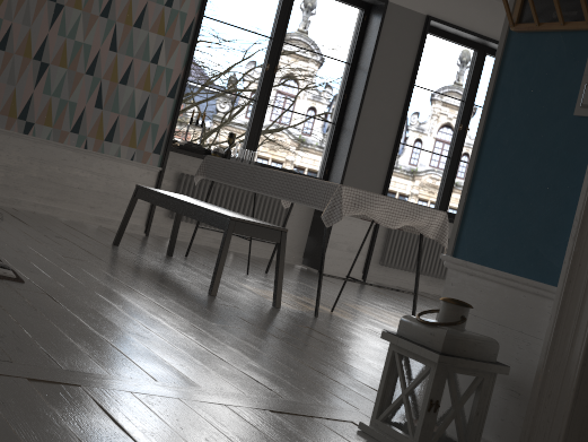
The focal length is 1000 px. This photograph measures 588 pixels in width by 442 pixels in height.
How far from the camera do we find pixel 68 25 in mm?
7898

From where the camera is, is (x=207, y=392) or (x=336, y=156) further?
(x=336, y=156)

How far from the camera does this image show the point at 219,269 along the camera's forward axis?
5.63 m

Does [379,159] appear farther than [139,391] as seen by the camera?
Yes

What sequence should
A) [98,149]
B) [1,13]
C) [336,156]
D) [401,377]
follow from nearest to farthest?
[401,377]
[1,13]
[98,149]
[336,156]

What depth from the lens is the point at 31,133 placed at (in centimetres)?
789

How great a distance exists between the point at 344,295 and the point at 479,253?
4.31 meters

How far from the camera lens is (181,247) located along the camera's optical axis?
830 cm

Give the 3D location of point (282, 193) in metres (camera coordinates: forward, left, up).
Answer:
(6.37, 0.07, 0.17)

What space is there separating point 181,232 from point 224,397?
5.88m

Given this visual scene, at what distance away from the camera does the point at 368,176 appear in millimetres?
9551

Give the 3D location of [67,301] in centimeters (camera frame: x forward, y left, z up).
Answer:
(415, 95, -34)

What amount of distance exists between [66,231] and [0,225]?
0.78 metres

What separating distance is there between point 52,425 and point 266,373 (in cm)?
144

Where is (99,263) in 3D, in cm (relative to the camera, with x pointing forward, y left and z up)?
(574, 113, -25)

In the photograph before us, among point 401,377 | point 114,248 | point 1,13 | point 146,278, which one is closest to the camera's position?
point 401,377

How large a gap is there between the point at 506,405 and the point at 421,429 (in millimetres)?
341

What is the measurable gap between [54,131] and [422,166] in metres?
41.3

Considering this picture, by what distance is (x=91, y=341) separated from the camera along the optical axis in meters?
3.47

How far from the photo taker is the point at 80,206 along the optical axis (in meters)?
8.18

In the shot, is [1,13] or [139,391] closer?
[139,391]

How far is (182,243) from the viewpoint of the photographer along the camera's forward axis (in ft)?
28.4

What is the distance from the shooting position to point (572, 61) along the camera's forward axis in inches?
128
